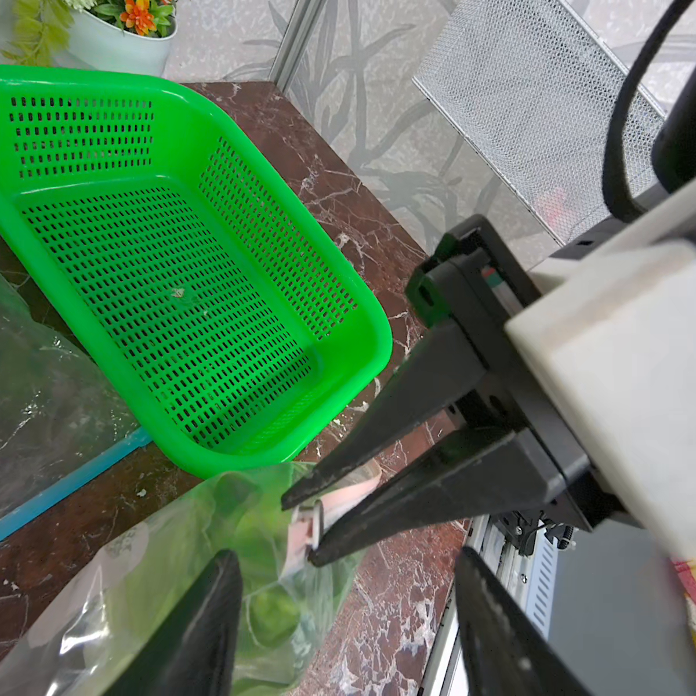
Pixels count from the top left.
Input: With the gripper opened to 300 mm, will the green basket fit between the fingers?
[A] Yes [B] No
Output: B
